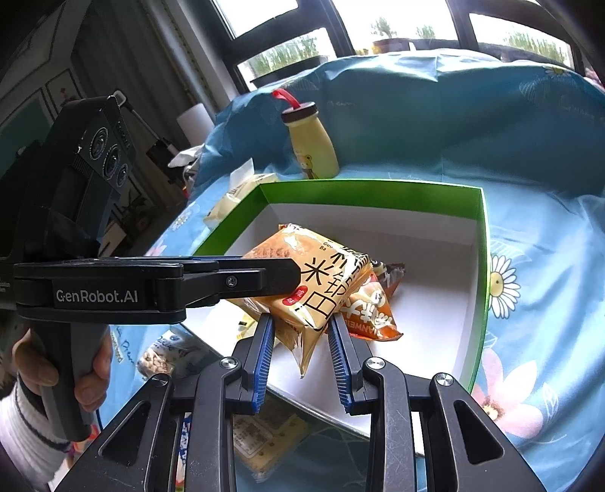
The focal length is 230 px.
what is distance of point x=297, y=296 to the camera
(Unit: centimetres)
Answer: 11.9 centimetres.
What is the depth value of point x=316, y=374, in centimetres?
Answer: 17.5 centimetres.
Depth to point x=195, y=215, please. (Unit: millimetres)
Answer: 490 millimetres.
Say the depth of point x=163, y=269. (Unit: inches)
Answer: 2.4 inches.
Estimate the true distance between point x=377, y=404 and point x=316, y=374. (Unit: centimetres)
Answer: 12.4 centimetres.
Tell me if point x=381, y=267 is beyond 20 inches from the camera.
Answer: No.
